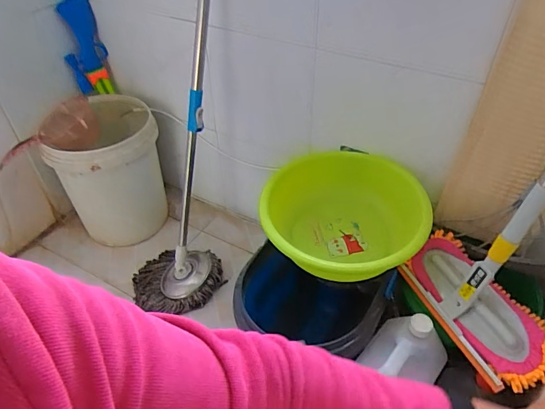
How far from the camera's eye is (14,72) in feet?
3.961

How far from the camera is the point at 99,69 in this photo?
4.230 feet

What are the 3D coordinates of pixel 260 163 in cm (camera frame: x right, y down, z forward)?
(-3.6, -12.2, 124.6)

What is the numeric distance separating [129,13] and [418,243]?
983mm

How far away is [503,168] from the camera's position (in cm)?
78.9

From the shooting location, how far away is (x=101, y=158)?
3.609 ft

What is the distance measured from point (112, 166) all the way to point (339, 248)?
658mm

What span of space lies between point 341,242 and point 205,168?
1.997 ft

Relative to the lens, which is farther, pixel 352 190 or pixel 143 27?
pixel 143 27

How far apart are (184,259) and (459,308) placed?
0.710 metres

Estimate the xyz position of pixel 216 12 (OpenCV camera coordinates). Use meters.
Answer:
(-0.134, -0.455, 0.997)

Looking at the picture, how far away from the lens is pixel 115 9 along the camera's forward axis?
46.56 inches

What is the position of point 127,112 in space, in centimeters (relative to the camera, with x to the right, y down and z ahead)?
(-43.9, -27.8, 127.4)

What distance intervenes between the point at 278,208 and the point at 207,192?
51.5 centimetres

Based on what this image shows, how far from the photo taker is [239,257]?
1263mm

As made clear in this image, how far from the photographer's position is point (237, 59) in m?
1.047

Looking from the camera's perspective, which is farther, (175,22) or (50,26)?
(50,26)

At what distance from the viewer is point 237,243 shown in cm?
133.6

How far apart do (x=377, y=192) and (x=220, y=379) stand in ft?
2.298

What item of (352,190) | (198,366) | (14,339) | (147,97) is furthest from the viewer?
(147,97)

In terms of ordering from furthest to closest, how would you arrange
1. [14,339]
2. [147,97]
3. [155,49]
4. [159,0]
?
[147,97] > [155,49] > [159,0] > [14,339]

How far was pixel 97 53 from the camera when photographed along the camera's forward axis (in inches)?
50.24
